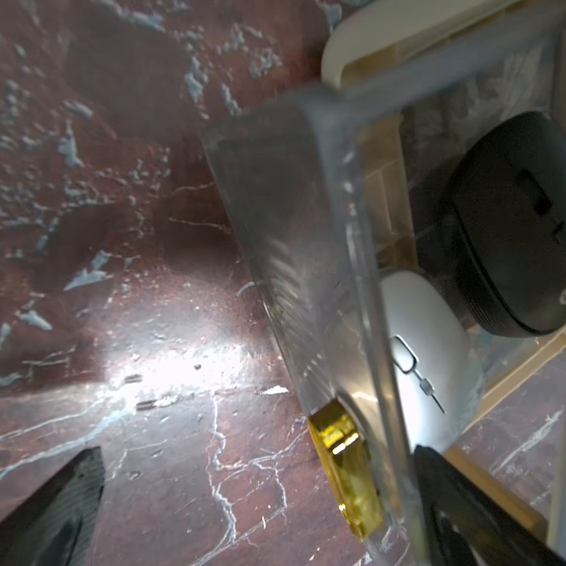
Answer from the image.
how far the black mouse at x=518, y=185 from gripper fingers I estimate 142mm.
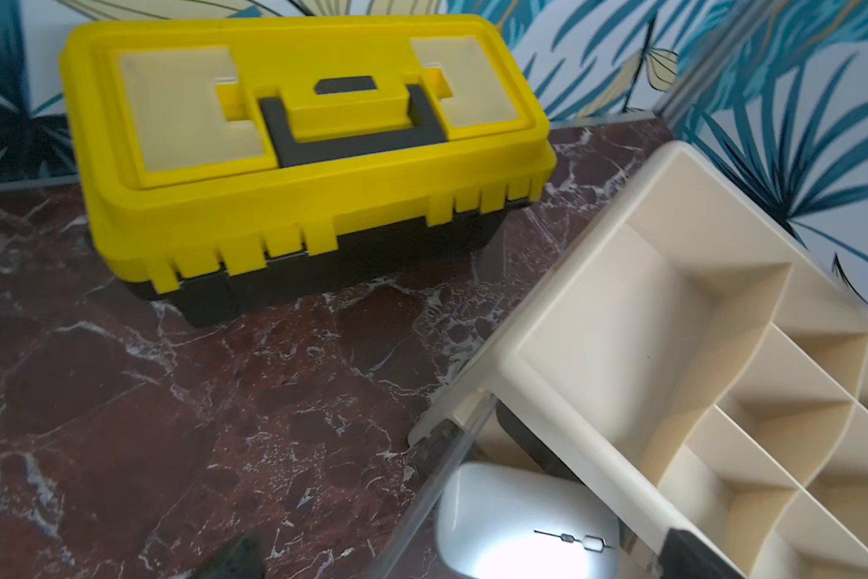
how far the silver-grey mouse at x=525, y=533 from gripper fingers I estimate 148mm.
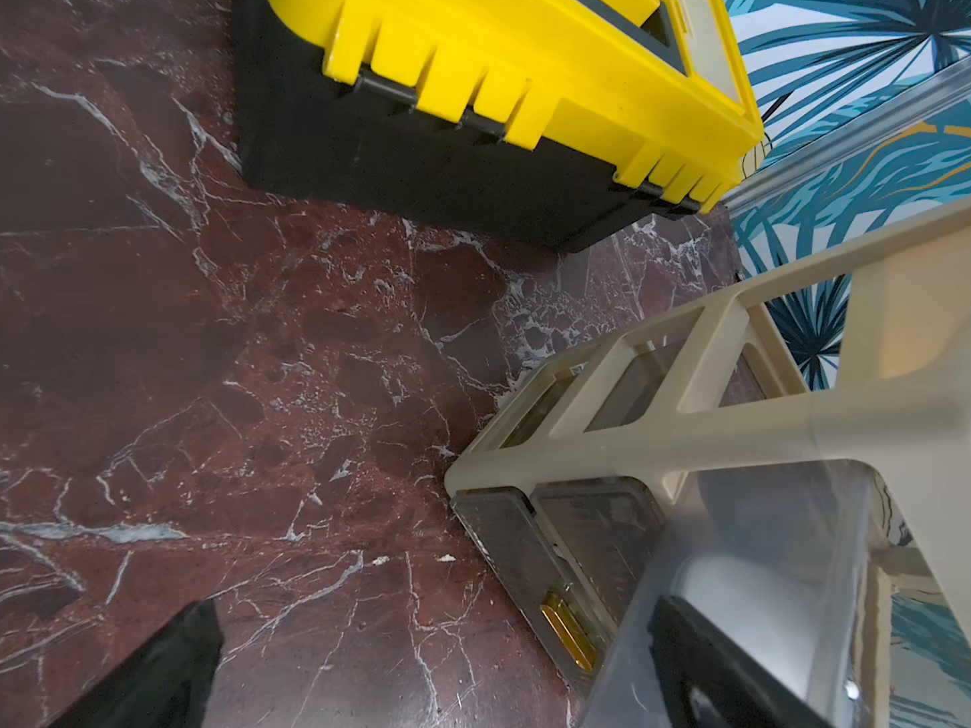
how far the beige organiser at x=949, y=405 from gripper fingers I estimate 144mm.
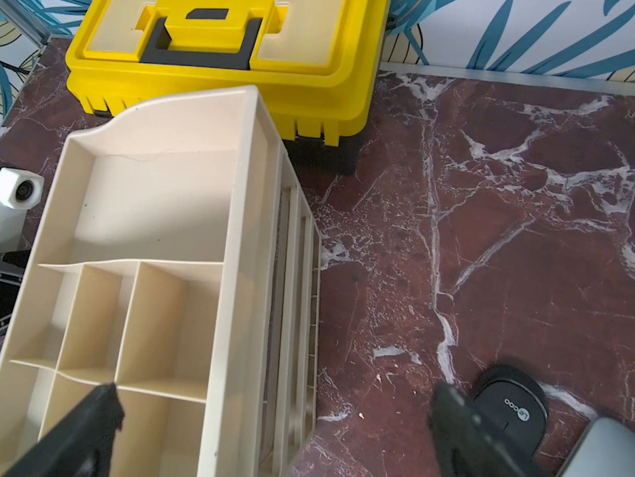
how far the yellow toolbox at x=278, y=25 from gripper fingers I estimate 332mm.
